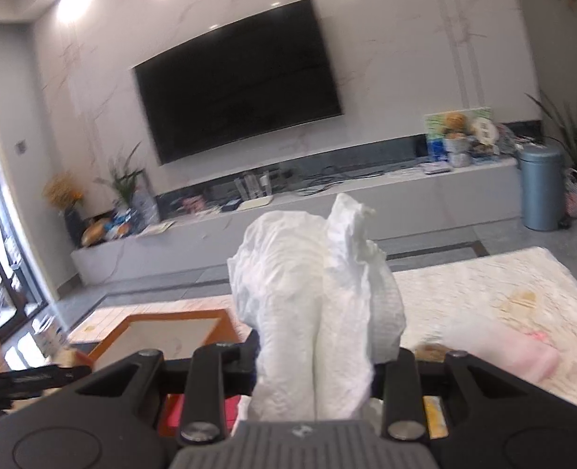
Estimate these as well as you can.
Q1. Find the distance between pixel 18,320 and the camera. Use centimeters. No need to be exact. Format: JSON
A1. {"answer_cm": 206}

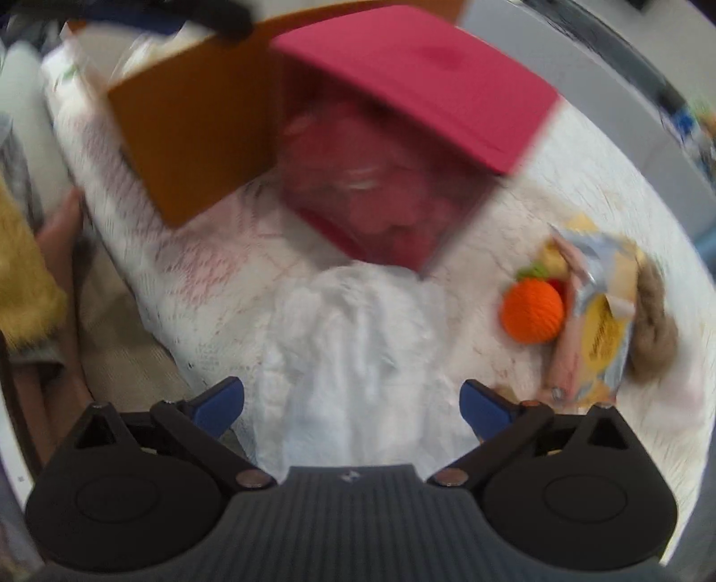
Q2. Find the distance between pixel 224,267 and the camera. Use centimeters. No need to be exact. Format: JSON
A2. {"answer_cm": 19}

